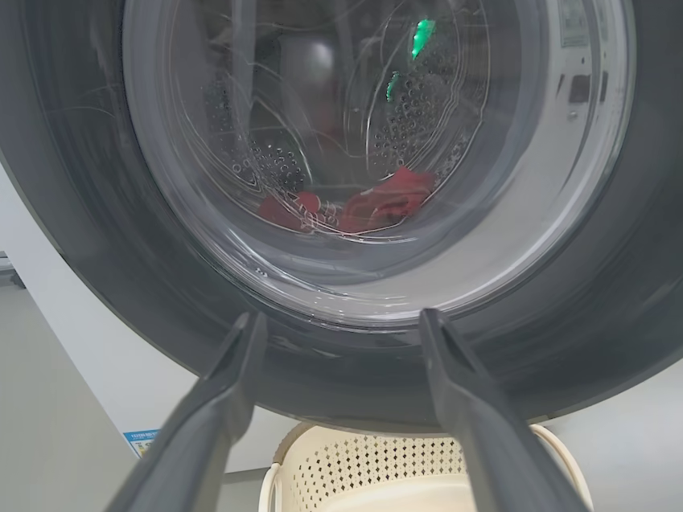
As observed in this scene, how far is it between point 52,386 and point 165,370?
0.449m

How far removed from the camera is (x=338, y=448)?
431 millimetres

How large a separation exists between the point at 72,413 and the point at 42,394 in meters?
0.087

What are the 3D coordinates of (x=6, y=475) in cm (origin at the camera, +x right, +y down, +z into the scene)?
(-48.2, 31.5, 51.9)

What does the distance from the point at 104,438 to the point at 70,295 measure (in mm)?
373

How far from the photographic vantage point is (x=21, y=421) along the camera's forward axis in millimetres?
595

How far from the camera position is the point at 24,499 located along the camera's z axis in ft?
1.607

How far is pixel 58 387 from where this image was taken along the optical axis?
65.2cm

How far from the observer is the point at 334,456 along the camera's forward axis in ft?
1.425

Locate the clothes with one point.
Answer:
(383, 204)

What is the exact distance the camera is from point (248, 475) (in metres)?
0.466

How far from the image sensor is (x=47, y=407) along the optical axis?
2.029ft

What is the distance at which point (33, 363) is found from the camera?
27.47 inches

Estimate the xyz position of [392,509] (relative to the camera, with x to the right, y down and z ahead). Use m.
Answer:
(0.063, 0.315, 0.467)

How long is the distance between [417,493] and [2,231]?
515 mm
